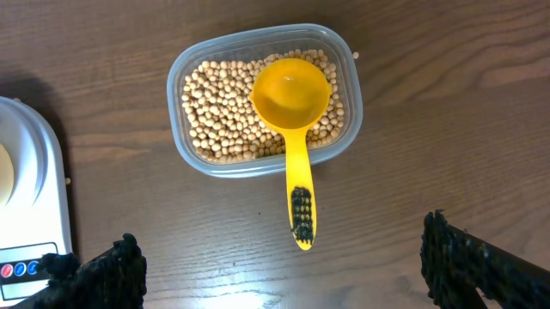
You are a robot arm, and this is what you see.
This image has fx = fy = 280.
**If the gripper were to line up with the yellow scoop at <290, 89>, would it shift left or right?**
Right, no doubt.

**My hand camera: how far up or down to the yellow scoop at <290, 89> from my aim? Answer in centimetres. Round it.**
Shift 2 cm up to line up.

**What lateral offset separates the scale at <35, 228> from the gripper's fingertips? Answer in centimetres. Round it.**
24 cm to the left to line up with the scale at <35, 228>.

**Give the depth of the scale at <35, 228> relative to the camera. Answer in centimetres. Round it.**
It's 28 cm away.

**if the hand moves 43 cm straight ahead, does it still fall short of the yellow scoop at <290, 89>**
no

